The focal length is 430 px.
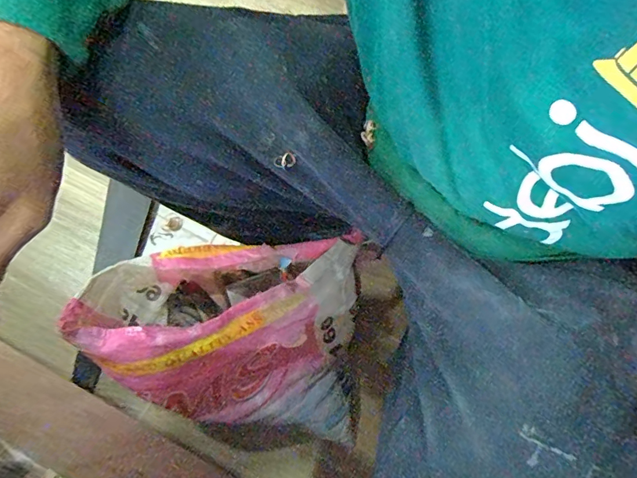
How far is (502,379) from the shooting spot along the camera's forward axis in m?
0.290

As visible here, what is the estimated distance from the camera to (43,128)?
0.236m

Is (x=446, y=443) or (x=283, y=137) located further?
(x=283, y=137)

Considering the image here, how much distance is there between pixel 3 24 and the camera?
227 millimetres

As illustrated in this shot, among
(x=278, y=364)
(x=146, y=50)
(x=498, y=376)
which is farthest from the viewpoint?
(x=278, y=364)

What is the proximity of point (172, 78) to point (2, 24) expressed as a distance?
0.124 m

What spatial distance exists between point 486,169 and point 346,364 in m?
0.409

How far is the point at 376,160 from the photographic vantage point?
40.2 cm

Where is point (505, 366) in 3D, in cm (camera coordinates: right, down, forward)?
(13.2, 8.9, 29.6)

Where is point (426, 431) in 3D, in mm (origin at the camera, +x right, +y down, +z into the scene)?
(74, 131, 290)

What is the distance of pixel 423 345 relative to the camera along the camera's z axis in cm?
33.7

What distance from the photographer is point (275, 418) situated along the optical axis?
0.572 metres

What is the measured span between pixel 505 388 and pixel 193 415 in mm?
386

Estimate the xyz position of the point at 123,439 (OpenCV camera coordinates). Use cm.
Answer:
(-27.6, 28.4, 63.0)

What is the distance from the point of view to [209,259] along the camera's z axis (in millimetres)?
550

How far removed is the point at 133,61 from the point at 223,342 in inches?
11.48

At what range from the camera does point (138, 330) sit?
447mm

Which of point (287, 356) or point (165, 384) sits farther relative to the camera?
point (287, 356)

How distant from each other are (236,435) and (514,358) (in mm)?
398

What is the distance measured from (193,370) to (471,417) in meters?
0.331

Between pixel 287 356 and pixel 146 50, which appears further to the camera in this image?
pixel 287 356

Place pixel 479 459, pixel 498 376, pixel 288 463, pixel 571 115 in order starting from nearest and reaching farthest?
pixel 571 115 → pixel 479 459 → pixel 498 376 → pixel 288 463

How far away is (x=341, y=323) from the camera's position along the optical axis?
619 mm
